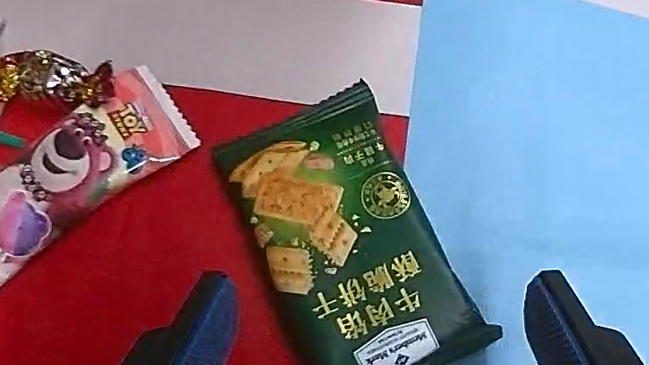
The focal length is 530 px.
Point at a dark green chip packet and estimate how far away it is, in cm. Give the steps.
Location: (371, 300)
Endpoints: (272, 285), (424, 215)
Size in pixels = √((424 − 272)² + (285 − 215)²) = 167 px
Actual size ≈ 4.5 cm
Distance = focal length × actual size ÷ size in pixels = 530 × 4.5 ÷ 167 = 14.3 cm
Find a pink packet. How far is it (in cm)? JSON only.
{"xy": [116, 143], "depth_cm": 14.6}
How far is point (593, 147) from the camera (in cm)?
16.8
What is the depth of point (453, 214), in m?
0.155
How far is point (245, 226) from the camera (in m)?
0.144
